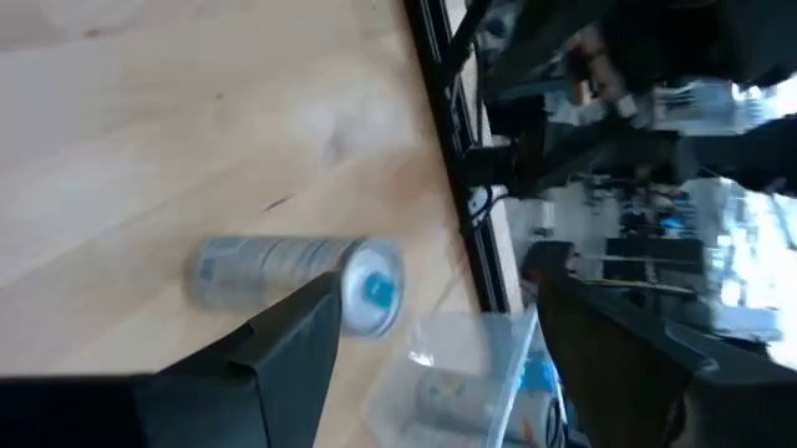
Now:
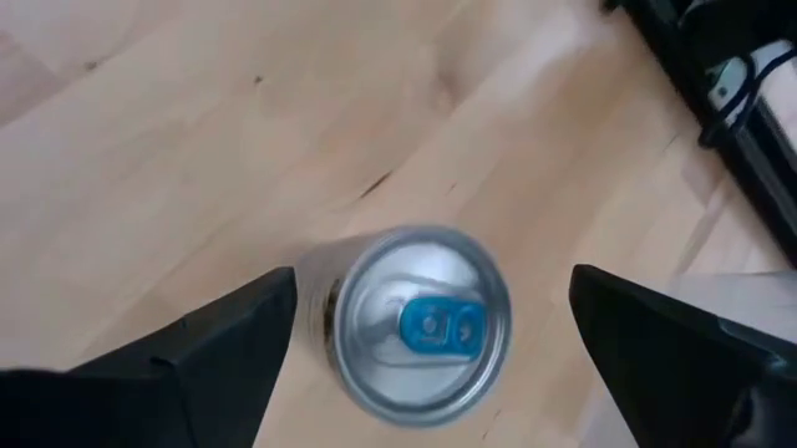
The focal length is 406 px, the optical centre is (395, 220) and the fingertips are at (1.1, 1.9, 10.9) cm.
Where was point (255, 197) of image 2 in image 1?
[194, 186]
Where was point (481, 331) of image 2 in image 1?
[390, 297]
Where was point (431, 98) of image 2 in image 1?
[325, 154]
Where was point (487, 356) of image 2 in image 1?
[389, 310]
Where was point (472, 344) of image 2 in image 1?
[387, 302]
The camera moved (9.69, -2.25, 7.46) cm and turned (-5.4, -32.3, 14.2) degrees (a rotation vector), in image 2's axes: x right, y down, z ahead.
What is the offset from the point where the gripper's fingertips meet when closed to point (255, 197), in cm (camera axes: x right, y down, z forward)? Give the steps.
Same point in image 1: (194, 186)
Lens distortion: small
With the camera's turn undone = (194, 186) rotated by (5.4, 32.3, -14.2) degrees = (428, 171)
Parallax in x = 428 - 255 = 173 px
Pixels from centre = 428 - 395 = 33 px
Depth = (focal length × move right - pixels from centre × move ahead) / parallax = (406 × 9.69 - 33 × 7.46) / 173 = (3934.14 - 246.18) / 173 = 3687.96 / 173 = 21.3 cm
Right of the camera = (x - centre x) × depth / focal length = (255 - 395) × 21.3 / 406 = -7.3 cm
Down from the camera = (y - centre y) × depth / focal length = (197 - 220) × 21.3 / 406 = -1.2 cm
From the fingertips = (right, down, depth) - fingertips = (-7.3, -1.2, 21.3) - (1.1, 1.9, 10.9) = (-8.4, -3.1, 10.4) cm
Between the fingers? no
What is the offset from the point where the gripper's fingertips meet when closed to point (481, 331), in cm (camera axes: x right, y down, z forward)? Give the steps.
Same point in image 1: (390, 297)
Lens distortion: small
With the camera's turn undone = (390, 297) rotated by (5.4, 32.3, -14.2) degrees = (660, 234)
Parallax in x = 660 - 481 = 179 px
Pixels from centre = 660 - 395 = 265 px
Depth = (focal length × move right - pixels from centre × move ahead) / parallax = (406 × 9.69 - 265 × 7.46) / 179 = (3934.14 - 1976.9) / 179 = 1957.24 / 179 = 10.9 cm
Right of the camera = (x - centre x) × depth / focal length = (481 - 395) × 10.9 / 406 = 2.3 cm
Down from the camera = (y - centre y) × depth / focal length = (331 - 220) × 10.9 / 406 = 3.0 cm
From the fingertips = (right, down, depth) - fingertips = (2.3, 3.0, 10.9) - (1.1, 1.9, 10.9) = (1.2, 1.1, 0.0) cm
Between the fingers? maybe
